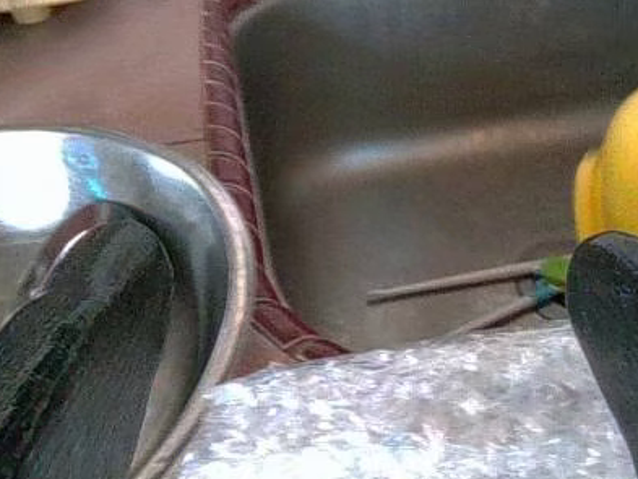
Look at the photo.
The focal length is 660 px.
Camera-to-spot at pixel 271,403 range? Close to 13.0 cm.
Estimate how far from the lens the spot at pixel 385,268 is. It's 42.6 cm away.
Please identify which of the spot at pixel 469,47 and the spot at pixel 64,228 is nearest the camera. I'd say the spot at pixel 64,228.
